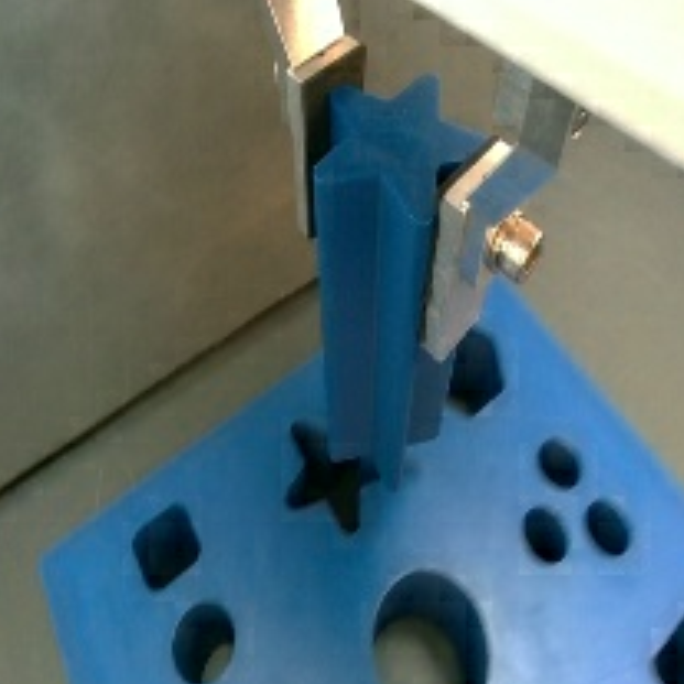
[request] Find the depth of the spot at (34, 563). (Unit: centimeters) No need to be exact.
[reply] 25
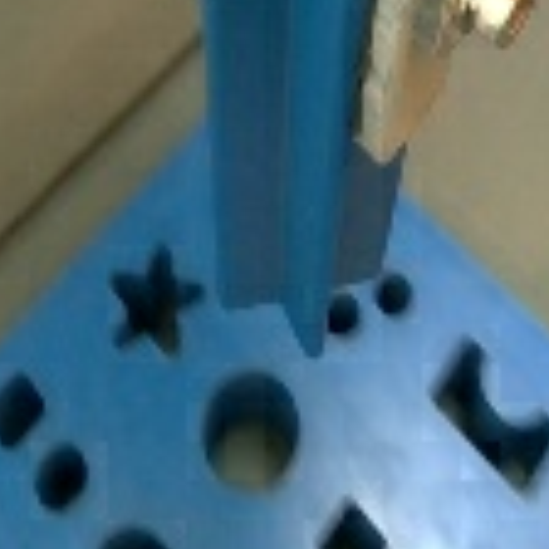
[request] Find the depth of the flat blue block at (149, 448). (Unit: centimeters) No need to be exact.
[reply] 35
